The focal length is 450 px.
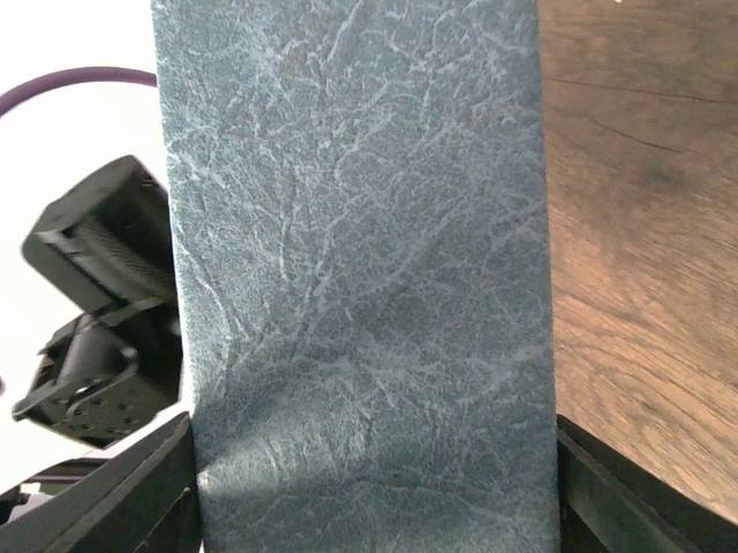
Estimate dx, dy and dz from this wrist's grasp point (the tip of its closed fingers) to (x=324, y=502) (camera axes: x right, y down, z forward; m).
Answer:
(-0.009, 0.005, -0.017)

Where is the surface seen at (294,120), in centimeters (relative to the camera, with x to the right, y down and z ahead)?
(-1.2, -2.6, 7.5)

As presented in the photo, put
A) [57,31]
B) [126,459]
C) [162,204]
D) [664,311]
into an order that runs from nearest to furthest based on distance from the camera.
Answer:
[126,459]
[162,204]
[664,311]
[57,31]

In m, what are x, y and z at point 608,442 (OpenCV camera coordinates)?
(0.153, 0.105, 0.282)

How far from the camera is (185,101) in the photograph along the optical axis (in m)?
0.076

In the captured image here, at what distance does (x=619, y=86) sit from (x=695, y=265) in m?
0.153

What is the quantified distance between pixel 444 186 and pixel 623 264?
27.4 cm

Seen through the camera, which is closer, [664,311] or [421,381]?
[421,381]

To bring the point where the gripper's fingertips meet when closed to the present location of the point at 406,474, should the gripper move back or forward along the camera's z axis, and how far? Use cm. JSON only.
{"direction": "back", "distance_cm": 1.7}

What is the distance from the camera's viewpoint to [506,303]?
0.251ft

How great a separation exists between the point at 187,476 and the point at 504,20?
0.097 m

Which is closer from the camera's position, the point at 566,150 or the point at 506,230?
the point at 506,230

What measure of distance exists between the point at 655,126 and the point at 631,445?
0.208 metres

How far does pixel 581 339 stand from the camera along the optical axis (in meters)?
0.316

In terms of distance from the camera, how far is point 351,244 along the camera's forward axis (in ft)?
0.251

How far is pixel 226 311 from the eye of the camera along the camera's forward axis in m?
0.078

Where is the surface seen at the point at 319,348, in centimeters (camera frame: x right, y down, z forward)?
(-0.8, 1.2, 7.7)

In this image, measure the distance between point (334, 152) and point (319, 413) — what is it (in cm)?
4.5

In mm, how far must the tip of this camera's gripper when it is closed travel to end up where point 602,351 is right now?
258

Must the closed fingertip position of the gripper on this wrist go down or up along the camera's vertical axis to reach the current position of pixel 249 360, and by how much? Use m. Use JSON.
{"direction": "up", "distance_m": 0.020}

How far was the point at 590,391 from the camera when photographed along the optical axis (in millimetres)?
301

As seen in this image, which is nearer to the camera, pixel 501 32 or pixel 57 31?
pixel 501 32

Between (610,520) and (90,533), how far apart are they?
2.90 inches

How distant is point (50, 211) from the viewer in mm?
222

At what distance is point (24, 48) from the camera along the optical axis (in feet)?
1.515

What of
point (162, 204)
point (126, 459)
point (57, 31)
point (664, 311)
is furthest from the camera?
point (57, 31)

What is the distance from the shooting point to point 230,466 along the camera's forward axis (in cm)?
7.8
